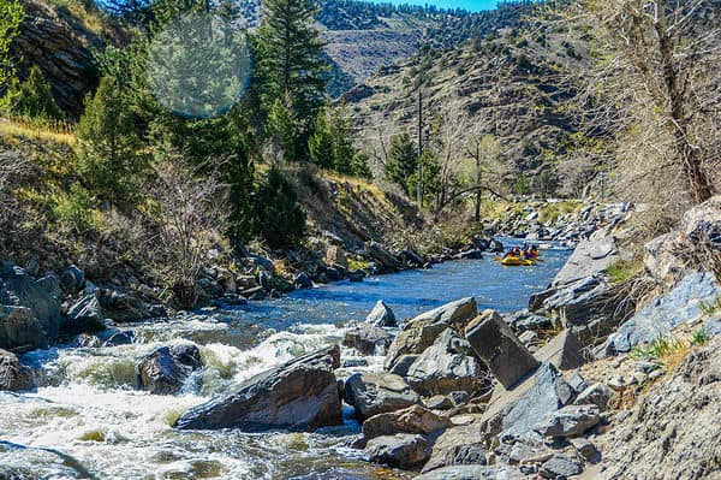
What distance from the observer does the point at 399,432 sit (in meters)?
7.66

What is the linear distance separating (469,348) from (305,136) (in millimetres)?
40499

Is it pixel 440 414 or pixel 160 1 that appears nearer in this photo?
pixel 440 414

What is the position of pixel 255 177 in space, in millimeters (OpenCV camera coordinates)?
(-5404, -3212, 30234)

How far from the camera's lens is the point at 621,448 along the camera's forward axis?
14.8ft

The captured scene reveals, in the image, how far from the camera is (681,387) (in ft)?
13.4

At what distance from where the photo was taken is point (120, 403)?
9344 mm

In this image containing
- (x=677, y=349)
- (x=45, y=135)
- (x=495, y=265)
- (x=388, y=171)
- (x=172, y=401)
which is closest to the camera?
(x=677, y=349)

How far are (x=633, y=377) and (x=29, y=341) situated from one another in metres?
11.4

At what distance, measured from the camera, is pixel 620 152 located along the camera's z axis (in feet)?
27.7

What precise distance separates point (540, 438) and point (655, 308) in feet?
7.34

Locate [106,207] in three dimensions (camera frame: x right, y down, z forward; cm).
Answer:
(-922, -118, 2134)

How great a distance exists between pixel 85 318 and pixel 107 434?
21.1 feet

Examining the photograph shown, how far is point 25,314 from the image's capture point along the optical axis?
39.8ft

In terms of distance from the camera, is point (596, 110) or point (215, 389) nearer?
point (596, 110)

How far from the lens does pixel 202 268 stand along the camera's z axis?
66.0ft

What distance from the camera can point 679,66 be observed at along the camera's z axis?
7.76m

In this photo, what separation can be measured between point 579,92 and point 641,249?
8.96 ft

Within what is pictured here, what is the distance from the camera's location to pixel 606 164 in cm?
891

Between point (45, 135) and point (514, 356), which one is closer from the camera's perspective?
point (514, 356)

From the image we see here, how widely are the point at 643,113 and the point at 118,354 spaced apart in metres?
10.3

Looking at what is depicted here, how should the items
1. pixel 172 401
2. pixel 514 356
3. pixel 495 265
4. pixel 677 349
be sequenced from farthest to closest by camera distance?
1. pixel 495 265
2. pixel 172 401
3. pixel 514 356
4. pixel 677 349

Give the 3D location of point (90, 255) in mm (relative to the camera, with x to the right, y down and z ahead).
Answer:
(-7933, 459, 17297)
